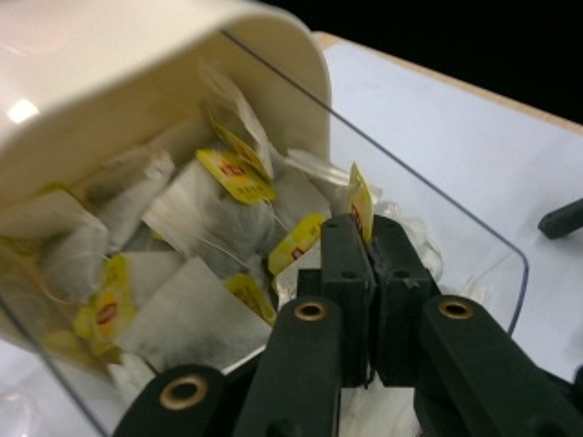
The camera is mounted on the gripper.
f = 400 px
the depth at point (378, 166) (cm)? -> 36.8 centimetres
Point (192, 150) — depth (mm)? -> 191 millimetres
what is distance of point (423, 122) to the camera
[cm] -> 40.3 centimetres
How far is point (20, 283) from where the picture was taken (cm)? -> 15.3 centimetres
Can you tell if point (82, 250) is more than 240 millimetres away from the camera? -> No
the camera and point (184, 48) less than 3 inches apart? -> No
